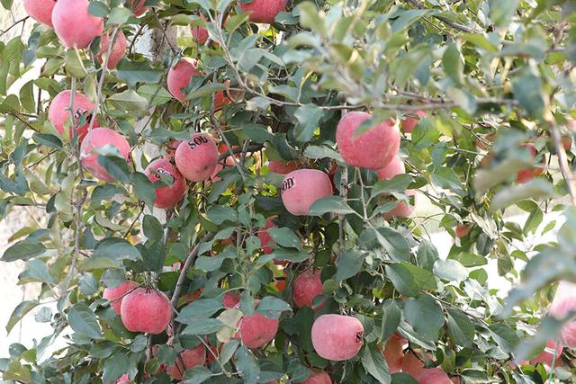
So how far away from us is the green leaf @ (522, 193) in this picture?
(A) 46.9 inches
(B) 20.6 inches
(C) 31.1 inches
(A)
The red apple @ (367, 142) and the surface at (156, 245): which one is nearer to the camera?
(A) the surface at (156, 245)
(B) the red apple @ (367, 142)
(B)
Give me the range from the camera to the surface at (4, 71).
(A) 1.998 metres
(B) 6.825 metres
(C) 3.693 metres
(A)
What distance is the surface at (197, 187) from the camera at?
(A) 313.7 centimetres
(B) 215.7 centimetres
(B)
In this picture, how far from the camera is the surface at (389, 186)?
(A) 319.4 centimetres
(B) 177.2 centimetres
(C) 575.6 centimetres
(B)
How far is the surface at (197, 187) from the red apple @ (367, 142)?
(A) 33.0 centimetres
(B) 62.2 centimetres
(B)
